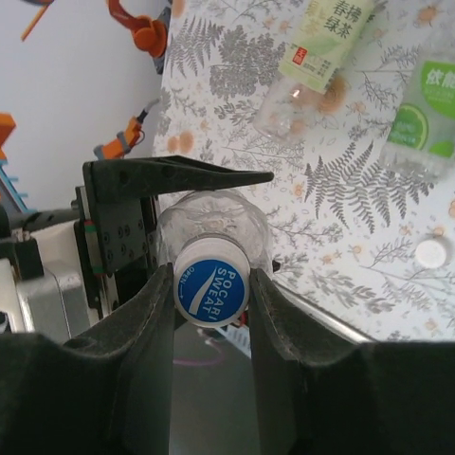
Question: Which way — left or right — should the gripper slide to avoid the bright green label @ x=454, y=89?
Answer: Left

Question: Judging by the camera view, is the white cap @ x=430, y=253 farther away than 20 cm from the gripper's fingertips, straight-line? True or false?
Answer: True

Question: quick one: in the image, would the white cap @ x=430, y=253 go down or up to get to the bright green label?
Answer: Up

Question: If the gripper moves 30 cm straight forward, do its fingertips undershoot the position level with the bright green label? True or false?
Answer: False

